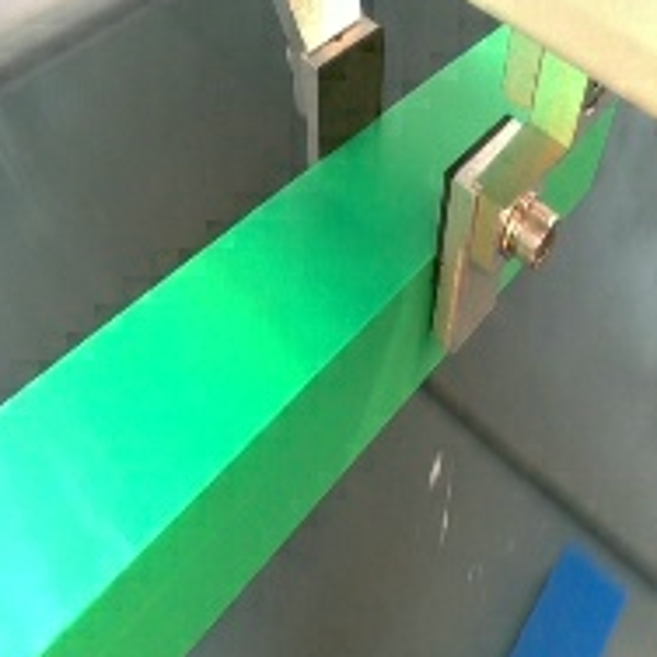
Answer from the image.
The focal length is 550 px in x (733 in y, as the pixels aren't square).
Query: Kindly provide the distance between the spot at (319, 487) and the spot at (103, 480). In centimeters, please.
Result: 4.8 cm
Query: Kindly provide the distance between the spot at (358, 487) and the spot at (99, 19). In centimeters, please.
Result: 63.0 cm
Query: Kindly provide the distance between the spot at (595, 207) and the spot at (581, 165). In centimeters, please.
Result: 20.0 cm
